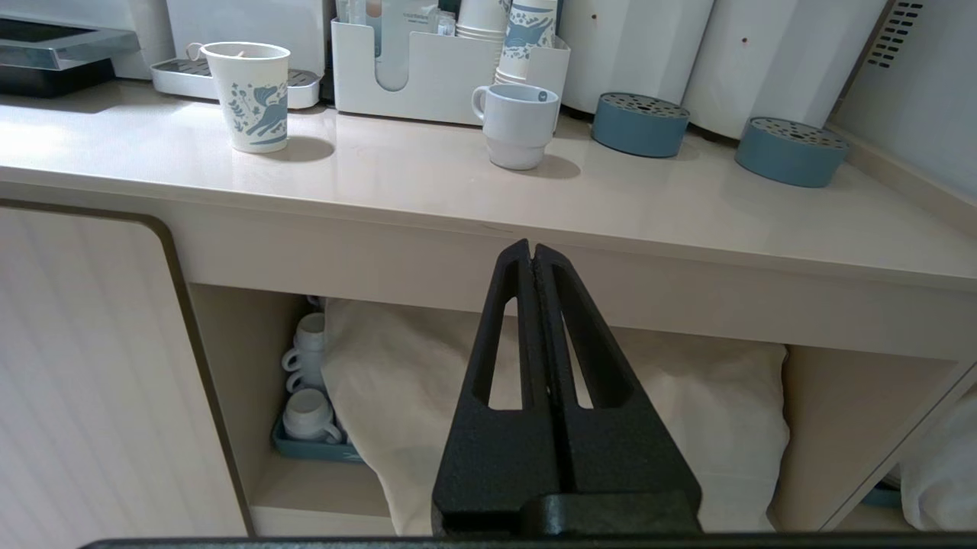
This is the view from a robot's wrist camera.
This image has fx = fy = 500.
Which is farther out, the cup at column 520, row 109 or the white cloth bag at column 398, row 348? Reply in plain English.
Probably the white cloth bag.
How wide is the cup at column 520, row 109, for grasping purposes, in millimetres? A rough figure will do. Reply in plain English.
Best guess: 73 mm.
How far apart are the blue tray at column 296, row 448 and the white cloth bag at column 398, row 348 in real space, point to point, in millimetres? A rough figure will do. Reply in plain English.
Straight line: 226 mm.
